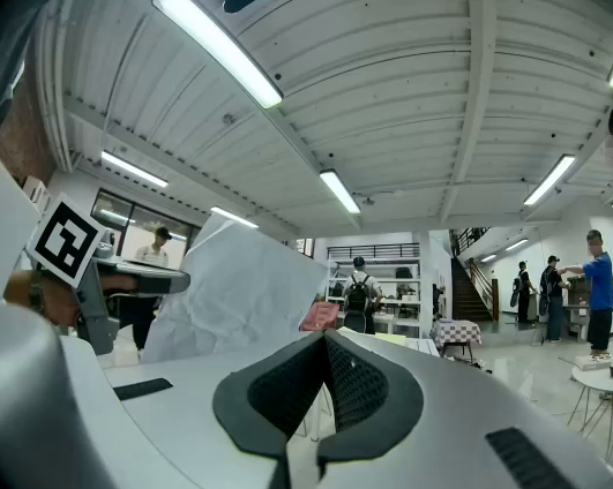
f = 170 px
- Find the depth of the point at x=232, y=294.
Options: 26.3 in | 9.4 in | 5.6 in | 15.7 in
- 9.4 in
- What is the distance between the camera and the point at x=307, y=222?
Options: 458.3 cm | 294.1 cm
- 458.3 cm
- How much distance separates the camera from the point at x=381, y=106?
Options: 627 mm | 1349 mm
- 1349 mm
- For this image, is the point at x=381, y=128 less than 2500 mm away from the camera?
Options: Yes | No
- Yes
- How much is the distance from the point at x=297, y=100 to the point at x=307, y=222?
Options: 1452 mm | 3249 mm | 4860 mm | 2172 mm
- 3249 mm
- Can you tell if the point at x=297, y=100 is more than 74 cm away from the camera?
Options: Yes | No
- Yes
